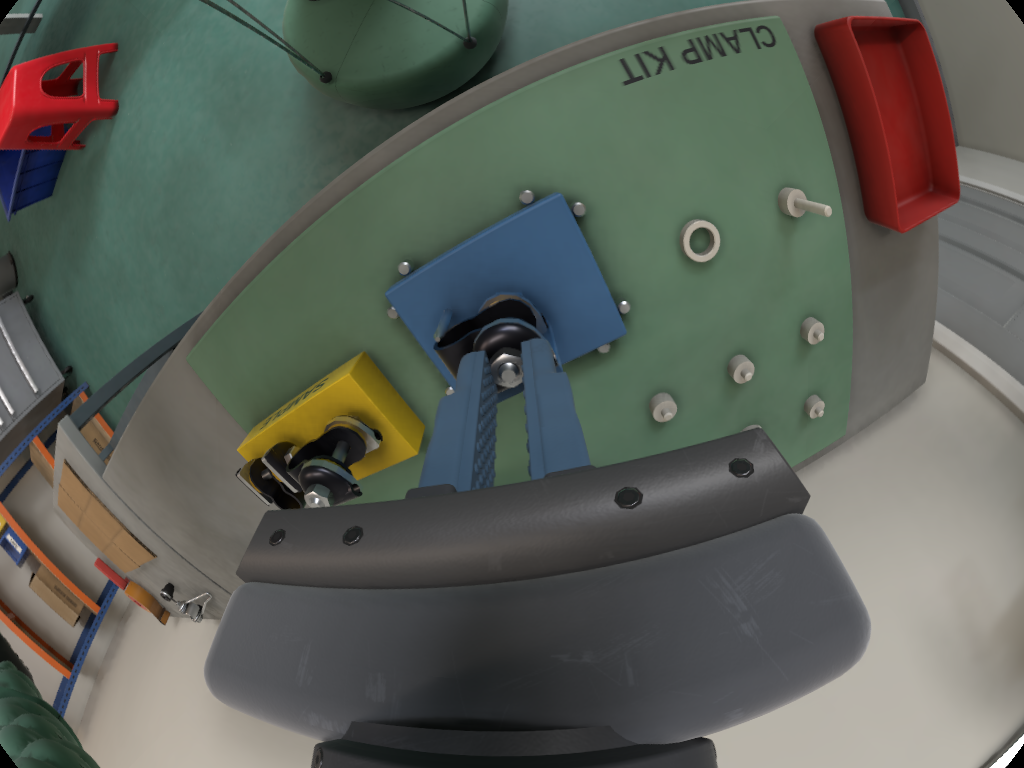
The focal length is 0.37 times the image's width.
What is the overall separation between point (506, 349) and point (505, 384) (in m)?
0.014

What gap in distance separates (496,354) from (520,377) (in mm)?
13

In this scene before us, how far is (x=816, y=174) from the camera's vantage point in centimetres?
16.3

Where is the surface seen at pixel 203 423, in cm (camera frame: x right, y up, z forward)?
(-30.3, -3.9, 28.2)

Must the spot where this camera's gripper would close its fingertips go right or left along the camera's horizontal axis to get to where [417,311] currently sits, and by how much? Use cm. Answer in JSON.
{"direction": "left", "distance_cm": 5.1}

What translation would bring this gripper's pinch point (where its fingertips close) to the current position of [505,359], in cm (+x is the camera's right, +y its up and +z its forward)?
(-0.1, 0.2, -0.7)

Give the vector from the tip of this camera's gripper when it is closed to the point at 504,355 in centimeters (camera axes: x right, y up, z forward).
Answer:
(-0.2, 0.4, -0.8)

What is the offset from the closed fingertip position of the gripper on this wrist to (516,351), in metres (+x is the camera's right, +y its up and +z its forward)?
(0.003, 0.006, -0.003)

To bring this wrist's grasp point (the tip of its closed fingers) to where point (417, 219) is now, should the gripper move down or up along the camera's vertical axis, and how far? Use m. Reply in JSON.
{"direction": "up", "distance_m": 0.083}

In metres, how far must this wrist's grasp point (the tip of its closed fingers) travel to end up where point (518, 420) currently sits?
0.113

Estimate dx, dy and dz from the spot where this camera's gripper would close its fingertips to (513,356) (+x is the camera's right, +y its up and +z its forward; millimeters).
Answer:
(2, 4, -8)

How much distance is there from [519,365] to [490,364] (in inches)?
0.45

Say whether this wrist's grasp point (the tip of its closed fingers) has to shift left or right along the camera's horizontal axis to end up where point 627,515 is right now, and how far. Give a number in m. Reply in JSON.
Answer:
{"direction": "right", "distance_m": 0.019}

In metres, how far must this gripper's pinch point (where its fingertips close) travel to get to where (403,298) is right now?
0.085

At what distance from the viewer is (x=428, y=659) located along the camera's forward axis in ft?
0.132

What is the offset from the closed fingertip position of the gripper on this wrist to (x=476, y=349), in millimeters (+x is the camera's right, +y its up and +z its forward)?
(-13, 7, 1)

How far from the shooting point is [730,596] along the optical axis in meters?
0.038

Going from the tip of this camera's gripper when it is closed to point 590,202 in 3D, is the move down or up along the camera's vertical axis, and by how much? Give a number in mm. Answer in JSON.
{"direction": "up", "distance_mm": 91}

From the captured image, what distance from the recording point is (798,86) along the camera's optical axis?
133mm

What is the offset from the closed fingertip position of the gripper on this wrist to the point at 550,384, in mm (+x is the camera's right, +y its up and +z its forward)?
(13, -7, -38)
